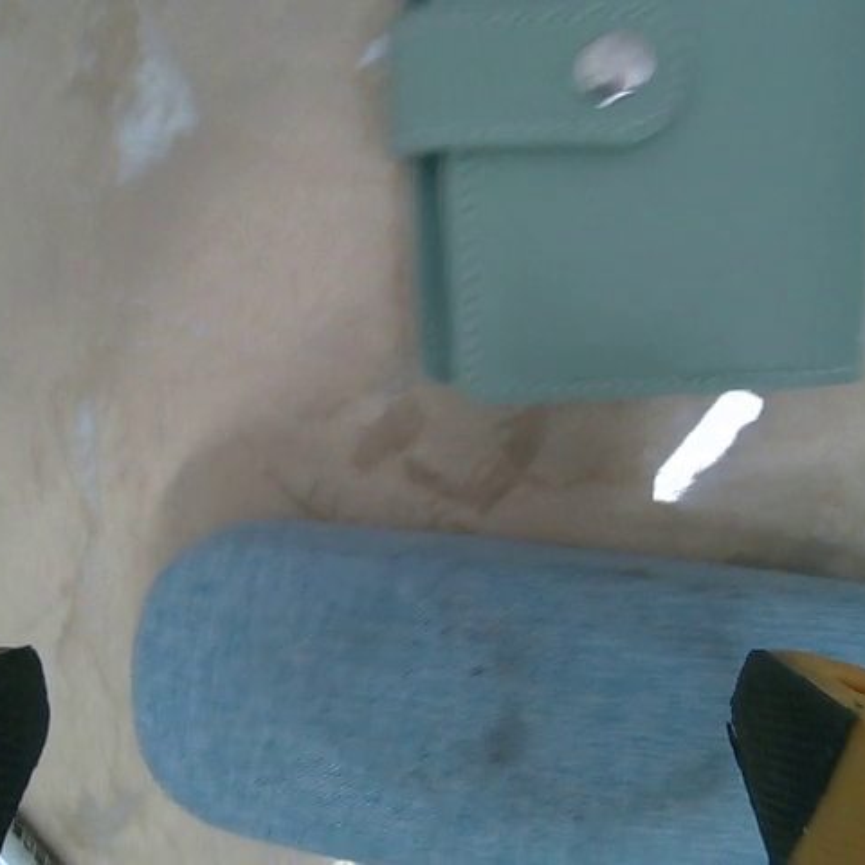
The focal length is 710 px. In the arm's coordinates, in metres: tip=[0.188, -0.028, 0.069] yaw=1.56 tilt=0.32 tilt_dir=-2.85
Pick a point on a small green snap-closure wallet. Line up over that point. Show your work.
Small green snap-closure wallet: pixel (637, 217)
Going straight down, the gripper lands at: (409, 617)
Offset right in the picture ≈ 0.037 m
Offset up in the picture ≈ 0.066 m
Picture right, in the arm's axes = (cos(yaw), sin(yaw)) = (cos(1.56), sin(1.56)) = (0.011, 1.000)
Picture up, in the arm's axes = (-sin(yaw), cos(yaw)) = (-1.000, 0.011)
Move = offset right × picture right + offset up × picture up = 0.037 × (0.011, 1.000) + 0.066 × (-1.000, 0.011) = (-0.066, 0.038) m
Goal = tip + move = (0.188, -0.028) + (-0.066, 0.038) = (0.122, 0.010) m
Length of the move = √((-0.066)² + 0.038²) = 0.076 m
Lined up before moving (within 0.02 m)? 0.076 ≥ 0.02, so no
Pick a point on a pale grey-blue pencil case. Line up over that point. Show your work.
Pale grey-blue pencil case: pixel (528, 694)
Going straight down, the gripper lands at: (409, 617)
Offset right in the picture ≈ 0.020 m
Offset up in the picture ≈ -0.012 m
Picture right, in the arm's axes = (cos(yaw), sin(yaw)) = (cos(1.56), sin(1.56)) = (0.011, 1.000)
Picture up, in the arm's axes = (-sin(yaw), cos(yaw)) = (-1.000, 0.011)
Move = offset right × picture right + offset up × picture up = 0.020 × (0.011, 1.000) + (-0.012) × (-1.000, 0.011) = (0.012, 0.020) m
Goal = tip + move = (0.188, -0.028) + (0.012, 0.020) = (0.200, -0.008) m
Length of the move = √(0.012² + 0.020²) = 0.023 m
Lined up before moving (within 0.02 m)? 0.023 ≥ 0.02, so no
